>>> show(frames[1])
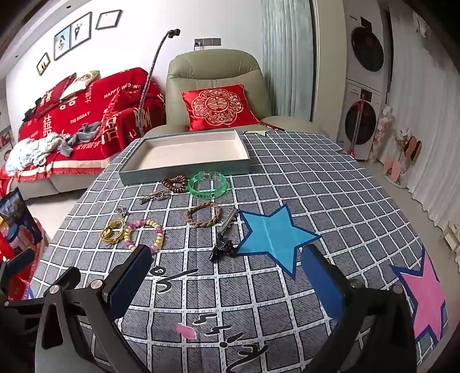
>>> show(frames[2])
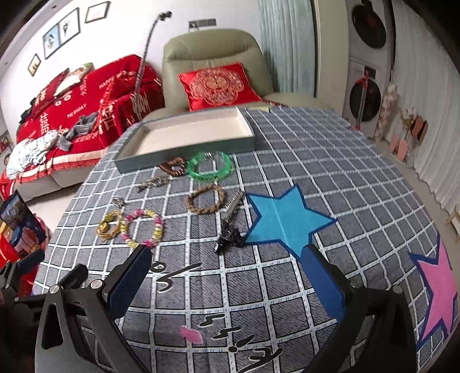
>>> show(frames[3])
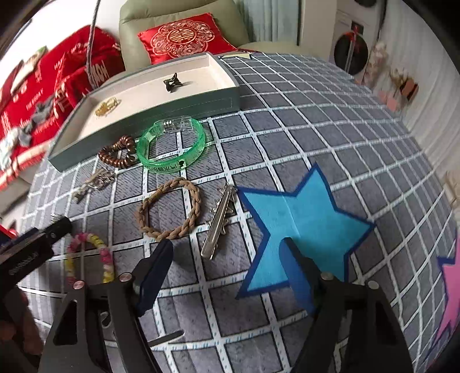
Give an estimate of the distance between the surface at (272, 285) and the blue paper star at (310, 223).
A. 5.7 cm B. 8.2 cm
A. 5.7 cm
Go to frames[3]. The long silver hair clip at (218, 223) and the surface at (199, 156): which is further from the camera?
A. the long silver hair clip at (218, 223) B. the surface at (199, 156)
B. the surface at (199, 156)
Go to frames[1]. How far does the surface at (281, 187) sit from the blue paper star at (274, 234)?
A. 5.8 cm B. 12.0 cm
B. 12.0 cm
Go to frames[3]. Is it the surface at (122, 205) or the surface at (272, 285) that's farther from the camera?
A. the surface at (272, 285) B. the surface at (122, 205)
B. the surface at (122, 205)
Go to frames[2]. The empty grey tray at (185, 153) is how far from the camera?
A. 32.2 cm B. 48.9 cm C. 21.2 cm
A. 32.2 cm
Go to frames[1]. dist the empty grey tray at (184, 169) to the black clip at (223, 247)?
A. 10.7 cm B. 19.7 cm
B. 19.7 cm
